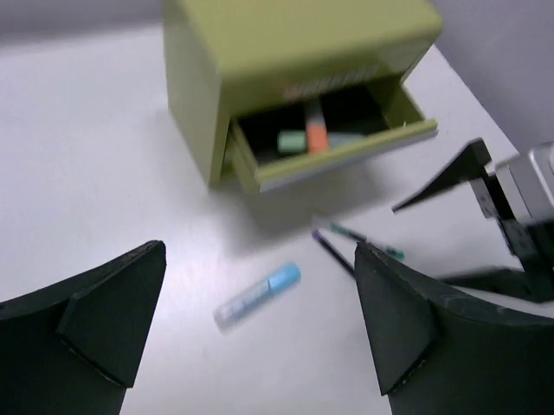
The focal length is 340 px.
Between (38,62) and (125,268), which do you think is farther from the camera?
(38,62)

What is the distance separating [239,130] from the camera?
0.343 meters

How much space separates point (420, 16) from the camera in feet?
1.211

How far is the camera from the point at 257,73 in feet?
0.997

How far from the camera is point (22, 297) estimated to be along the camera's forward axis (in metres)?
0.085

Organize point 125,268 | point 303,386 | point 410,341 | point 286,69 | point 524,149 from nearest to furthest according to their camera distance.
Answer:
1. point 410,341
2. point 125,268
3. point 286,69
4. point 303,386
5. point 524,149

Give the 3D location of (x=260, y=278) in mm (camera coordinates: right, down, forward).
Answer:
(-13, 85, 425)

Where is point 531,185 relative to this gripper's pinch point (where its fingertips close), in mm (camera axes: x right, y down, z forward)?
(155, -31, 43)

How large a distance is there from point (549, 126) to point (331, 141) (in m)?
0.479

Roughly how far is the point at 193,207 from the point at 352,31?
273 mm

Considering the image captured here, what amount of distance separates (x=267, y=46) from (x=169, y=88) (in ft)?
0.639

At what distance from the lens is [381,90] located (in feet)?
1.512

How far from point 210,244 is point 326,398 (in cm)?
22.7

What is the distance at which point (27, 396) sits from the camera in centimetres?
7.0

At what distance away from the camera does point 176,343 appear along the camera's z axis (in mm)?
375

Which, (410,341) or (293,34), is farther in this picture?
(293,34)

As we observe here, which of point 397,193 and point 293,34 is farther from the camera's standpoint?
point 397,193

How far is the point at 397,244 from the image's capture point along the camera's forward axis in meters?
0.491

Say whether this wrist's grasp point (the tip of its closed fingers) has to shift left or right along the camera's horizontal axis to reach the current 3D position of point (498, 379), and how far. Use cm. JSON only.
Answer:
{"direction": "right", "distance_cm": 4.4}

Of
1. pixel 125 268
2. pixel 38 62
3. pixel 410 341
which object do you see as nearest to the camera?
pixel 410 341

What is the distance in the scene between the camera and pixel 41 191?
404 mm

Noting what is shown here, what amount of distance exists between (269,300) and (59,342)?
353 mm

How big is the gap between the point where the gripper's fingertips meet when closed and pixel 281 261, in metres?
0.296

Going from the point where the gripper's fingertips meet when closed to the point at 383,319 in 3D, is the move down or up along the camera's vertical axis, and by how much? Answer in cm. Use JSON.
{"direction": "down", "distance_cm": 1.8}

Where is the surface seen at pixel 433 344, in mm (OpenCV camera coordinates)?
(37, 30, 76)

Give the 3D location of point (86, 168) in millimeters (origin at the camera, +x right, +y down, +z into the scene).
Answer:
(-233, -54, 428)

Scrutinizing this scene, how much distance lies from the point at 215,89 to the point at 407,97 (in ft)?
0.839
